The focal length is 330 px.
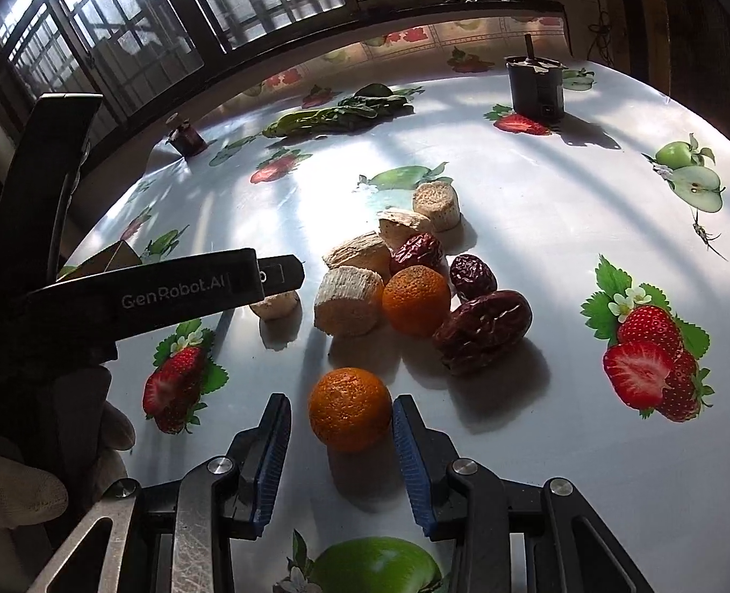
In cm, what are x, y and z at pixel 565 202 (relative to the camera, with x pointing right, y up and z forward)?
(13.0, 6.2, 17.9)

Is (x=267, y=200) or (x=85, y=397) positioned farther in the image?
(x=267, y=200)

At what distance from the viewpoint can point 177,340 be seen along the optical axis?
0.20 m

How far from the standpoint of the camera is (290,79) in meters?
0.52

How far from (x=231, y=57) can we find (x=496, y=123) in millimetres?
1312

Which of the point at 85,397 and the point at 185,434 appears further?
the point at 185,434

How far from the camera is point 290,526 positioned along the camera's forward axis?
0.351ft

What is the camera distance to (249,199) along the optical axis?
30.0 centimetres

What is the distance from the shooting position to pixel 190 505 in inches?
2.19

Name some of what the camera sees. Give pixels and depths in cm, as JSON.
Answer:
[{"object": "lone tangerine", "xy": [350, 409], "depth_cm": 11.2}]

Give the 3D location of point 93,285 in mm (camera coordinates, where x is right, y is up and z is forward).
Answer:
(-69, 4, 63)

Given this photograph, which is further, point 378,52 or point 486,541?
point 378,52

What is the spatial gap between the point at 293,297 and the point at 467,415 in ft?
0.37

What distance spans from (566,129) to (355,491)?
33.0cm

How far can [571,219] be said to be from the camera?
0.17 meters

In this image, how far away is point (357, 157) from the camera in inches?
11.37

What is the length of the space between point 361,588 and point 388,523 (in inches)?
1.13

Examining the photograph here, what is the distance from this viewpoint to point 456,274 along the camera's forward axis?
0.498 ft
